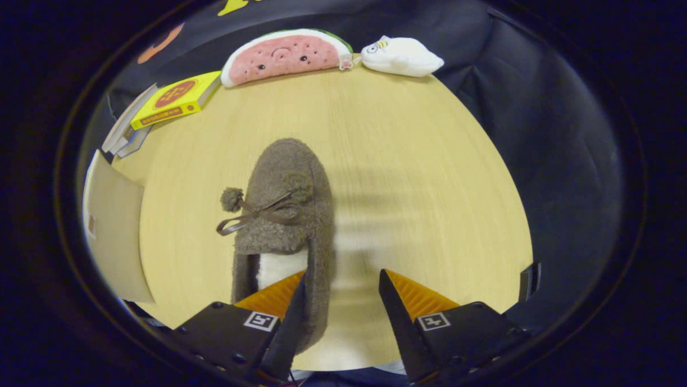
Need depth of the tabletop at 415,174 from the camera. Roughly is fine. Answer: About 23 cm
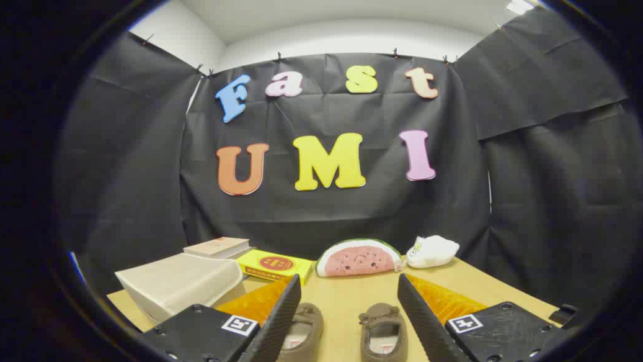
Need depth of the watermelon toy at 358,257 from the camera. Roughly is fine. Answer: About 63 cm
